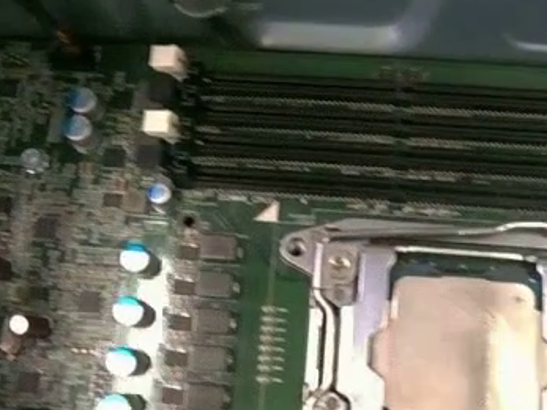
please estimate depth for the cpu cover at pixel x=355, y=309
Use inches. 6.7 inches.
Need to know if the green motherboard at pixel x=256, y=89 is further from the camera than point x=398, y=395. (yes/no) Yes.
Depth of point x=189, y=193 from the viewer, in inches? 7.4 inches.
